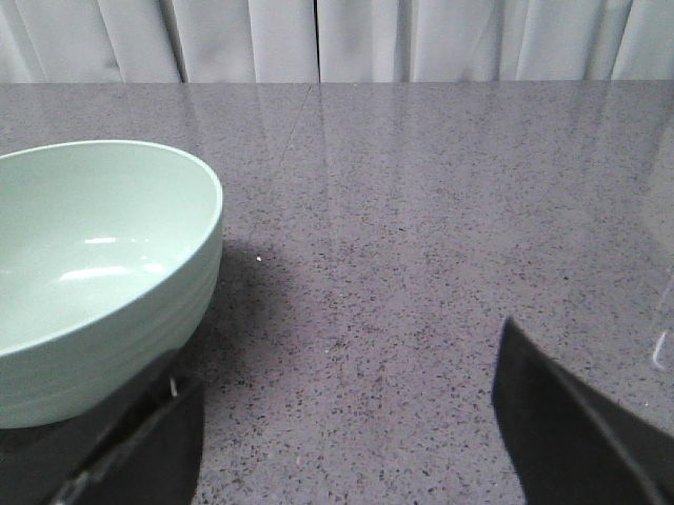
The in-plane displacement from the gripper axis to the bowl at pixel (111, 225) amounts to 16.3cm to the left and 4.9cm down.
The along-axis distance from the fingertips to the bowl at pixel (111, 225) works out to 25.1cm.
